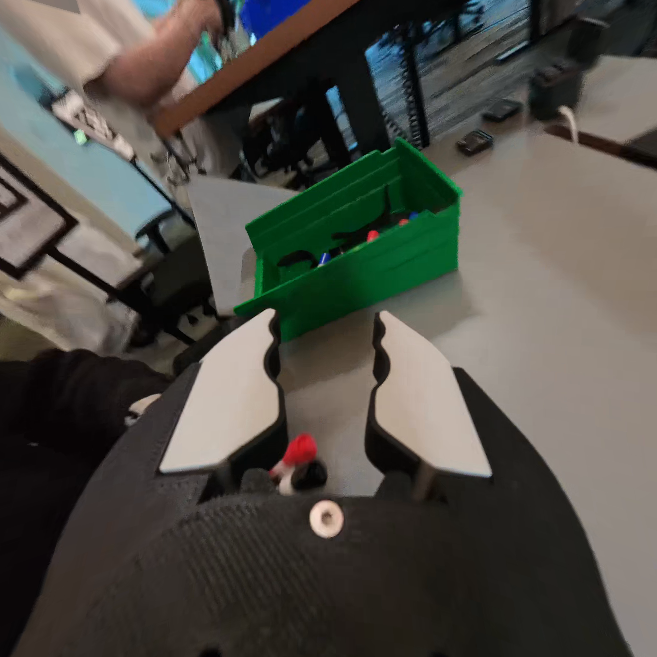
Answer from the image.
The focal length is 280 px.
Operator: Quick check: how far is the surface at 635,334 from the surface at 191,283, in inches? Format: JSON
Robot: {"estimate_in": 44.4}
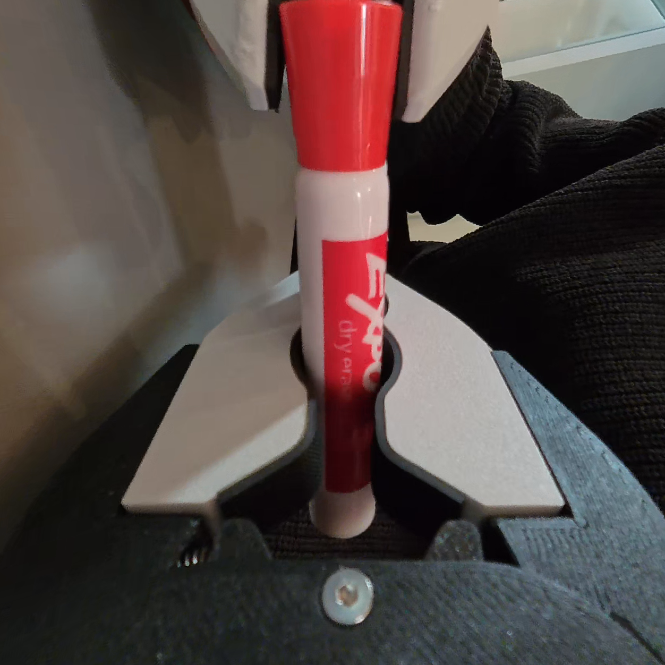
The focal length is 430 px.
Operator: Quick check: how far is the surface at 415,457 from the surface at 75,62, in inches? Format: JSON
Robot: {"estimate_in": 4.5}
